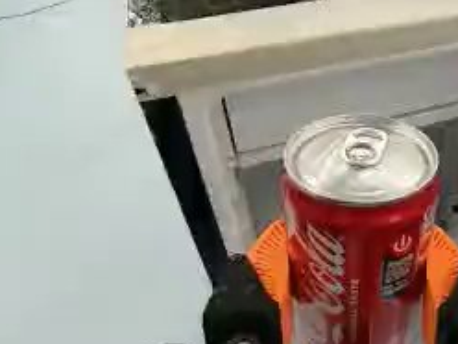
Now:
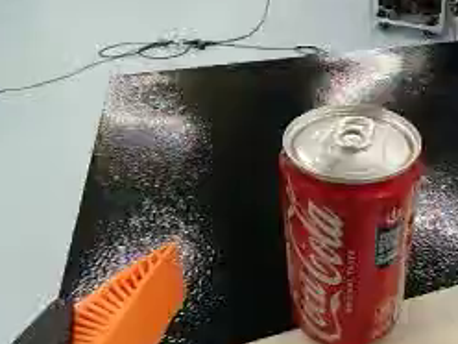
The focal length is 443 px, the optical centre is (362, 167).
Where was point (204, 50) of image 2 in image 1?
out of view
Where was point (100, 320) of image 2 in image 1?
moved
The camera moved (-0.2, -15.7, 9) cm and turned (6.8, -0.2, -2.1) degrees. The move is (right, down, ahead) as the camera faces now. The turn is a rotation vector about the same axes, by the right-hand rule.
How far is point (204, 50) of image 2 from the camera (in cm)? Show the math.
In image 1: out of view, so can't triangulate
Depth by eye ≈ 251.8 cm
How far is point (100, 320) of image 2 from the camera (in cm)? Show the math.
In image 1: it moved, so can't triangulate
Depth by eye ≈ 13.3 cm
